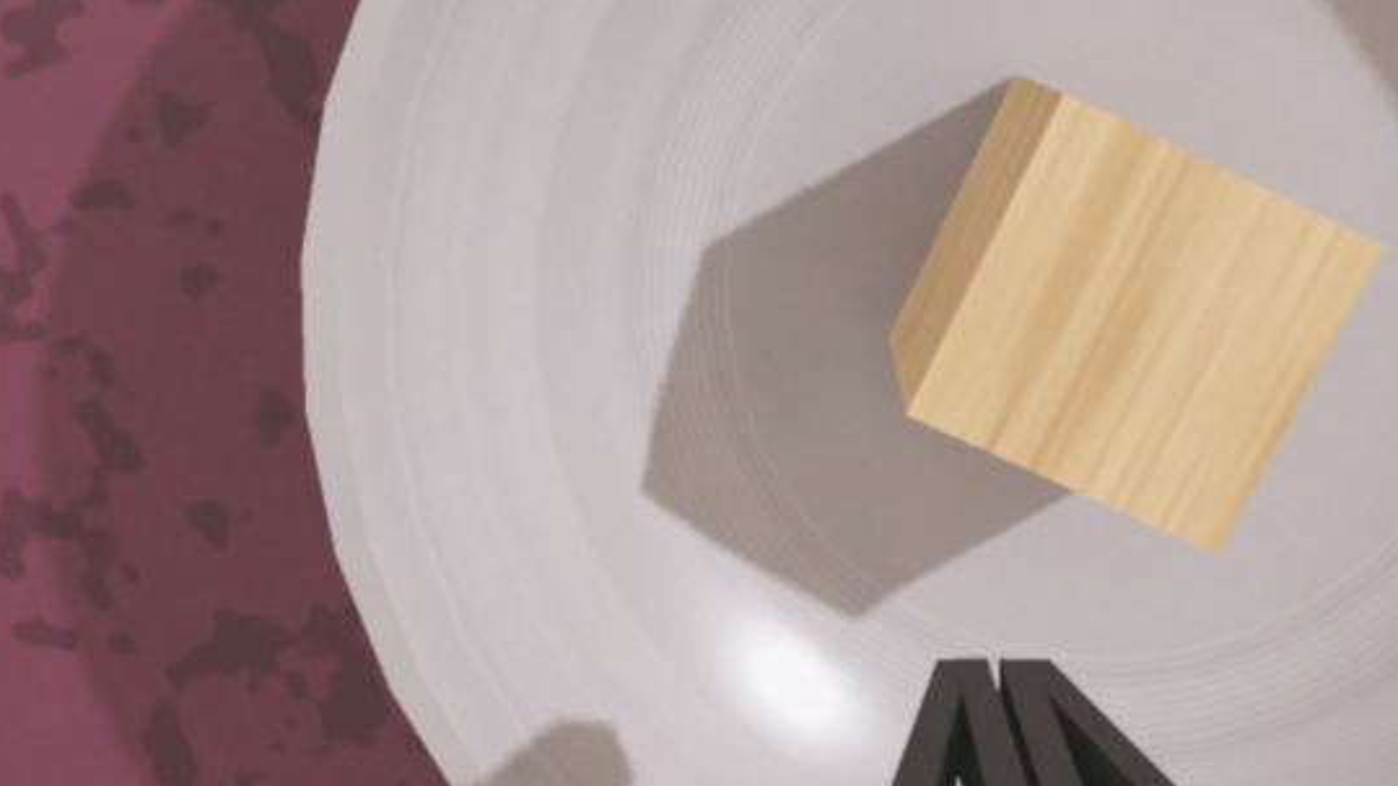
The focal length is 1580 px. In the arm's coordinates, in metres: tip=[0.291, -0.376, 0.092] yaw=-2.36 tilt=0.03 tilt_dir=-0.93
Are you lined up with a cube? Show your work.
Cube: pixel (1121, 315)
Spot straight below the gripper: (936, 484)
Gap right in the image ≈ 0.013 m
Gap up in the image ≈ 0.024 m
Image right, in the arm's axes = (cos(yaw), sin(yaw)) = (cos(-2.36), sin(-2.36)) = (-0.710, -0.704)
Image up, in the arm's axes = (-sin(yaw), cos(yaw)) = (0.704, -0.710)
Move = gap right * image right + gap up * image up = 0.013 * (-0.710, -0.704) + 0.024 * (0.704, -0.710) = (0.008, -0.026) m
Target = tip + move = (0.291, -0.376) + (0.008, -0.026) = (0.299, -0.402) m
Length of the move = sqrt(0.008^2 + (-0.026)^2) = 0.027 m
Lined up (within 0.02 m)? 0.027 >= 0.02, so no
